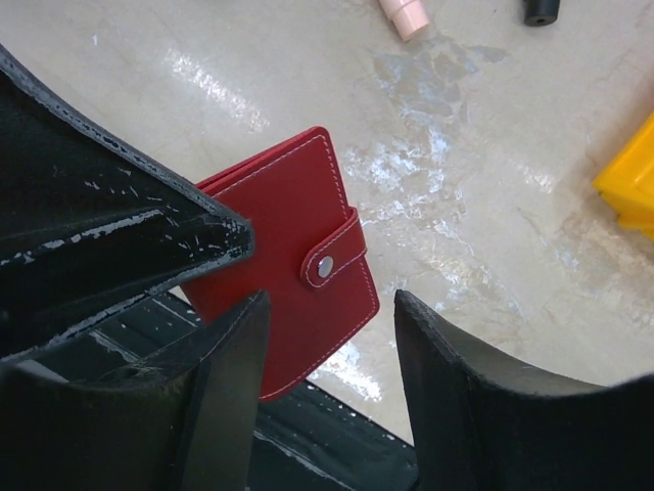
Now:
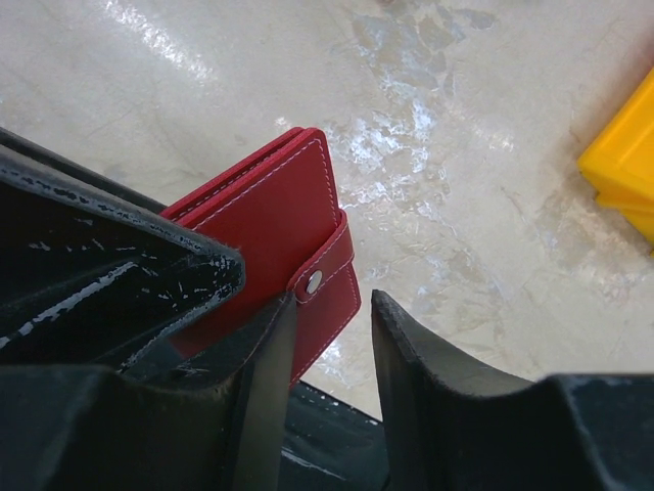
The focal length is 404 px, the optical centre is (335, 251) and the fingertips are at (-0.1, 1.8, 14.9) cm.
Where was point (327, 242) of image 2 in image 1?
[337, 231]
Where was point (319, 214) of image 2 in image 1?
[328, 204]
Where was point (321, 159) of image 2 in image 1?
[326, 153]
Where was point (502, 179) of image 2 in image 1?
[518, 200]
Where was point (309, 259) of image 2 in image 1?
[319, 243]
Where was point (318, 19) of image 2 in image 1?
[343, 58]
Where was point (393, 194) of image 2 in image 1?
[411, 212]
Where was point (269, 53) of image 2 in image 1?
[299, 87]
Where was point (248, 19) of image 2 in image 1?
[282, 59]
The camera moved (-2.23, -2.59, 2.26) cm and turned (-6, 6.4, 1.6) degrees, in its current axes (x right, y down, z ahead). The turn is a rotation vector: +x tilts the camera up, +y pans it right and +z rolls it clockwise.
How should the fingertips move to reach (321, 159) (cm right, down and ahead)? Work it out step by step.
Same point in image 1: (326, 153)
Lens distortion: small
With the camera's turn undone = (326, 153) rotated by (6, -6.4, -1.6) degrees = (276, 107)
Disparity in y = 107 - 159 = -52 px
Pixels from centre = 107 - 251 = -144 px
Depth = (focal length × move down - pixels from centre × move ahead) / disparity = (404 × (-2.59) - (-144) × 2.26) / (-52) = (-1046.36 - (-325.44)) / (-52) = -720.92 / (-52) = 13.9 cm
Right of the camera = (x - centre x) × depth / focal length = (321 - 335) × 13.9 / 404 = -0.5 cm
Down from the camera = (y - centre y) × depth / focal length = (159 - 251) × 13.9 / 404 = -3.2 cm
From the fingertips = (right, down, depth) - fingertips = (-0.5, -3.2, 13.9) - (-0.1, 1.8, 14.9) = (-0.4, -5.0, -1.0) cm
Between the fingers? no
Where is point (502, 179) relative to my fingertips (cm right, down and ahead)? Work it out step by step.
Same point in image 1: (518, 200)
Lens distortion: small
With the camera's turn undone = (518, 200) rotated by (6, -6.4, -1.6) degrees = (467, 155)
Disparity in x = 467 - 502 = -35 px
Pixels from centre = 467 - 335 = 132 px
Depth = (focal length × move right - pixels from centre × move ahead) / disparity = (404 × (-2.23) - 132 × 2.26) / (-35) = (-900.92 - 298.32) / (-35) = -1199.24 / (-35) = 34.3 cm
Right of the camera = (x - centre x) × depth / focal length = (502 - 335) × 34.3 / 404 = 14.2 cm
Down from the camera = (y - centre y) × depth / focal length = (179 - 251) × 34.3 / 404 = -6.1 cm
From the fingertips = (right, down, depth) - fingertips = (14.2, -6.1, 34.3) - (-0.1, 1.8, 14.9) = (14.3, -7.9, 19.4) cm
Between the fingers? no
